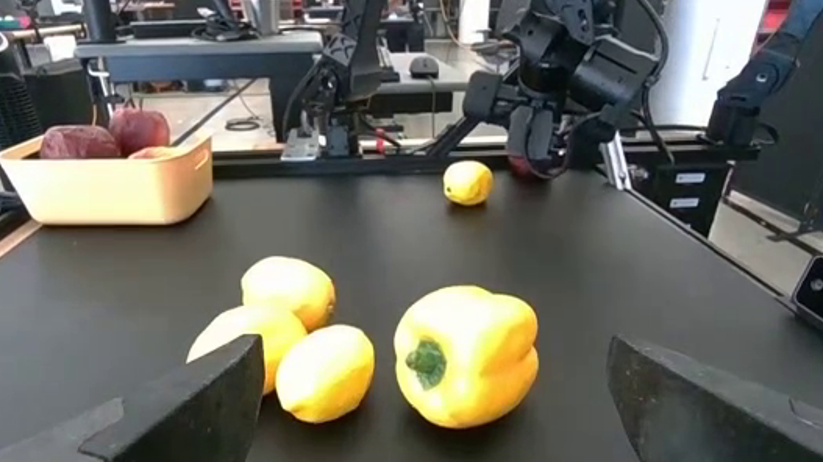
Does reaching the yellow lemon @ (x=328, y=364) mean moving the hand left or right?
Left.

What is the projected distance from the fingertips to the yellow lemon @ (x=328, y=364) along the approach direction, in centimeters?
15.5 cm.

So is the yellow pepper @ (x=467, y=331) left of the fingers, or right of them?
Right.

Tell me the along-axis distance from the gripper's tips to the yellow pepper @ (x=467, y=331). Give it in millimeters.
154 mm.

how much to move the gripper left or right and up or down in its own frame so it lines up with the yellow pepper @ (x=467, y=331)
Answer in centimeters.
3.0 cm to the right, then 7.3 cm down.

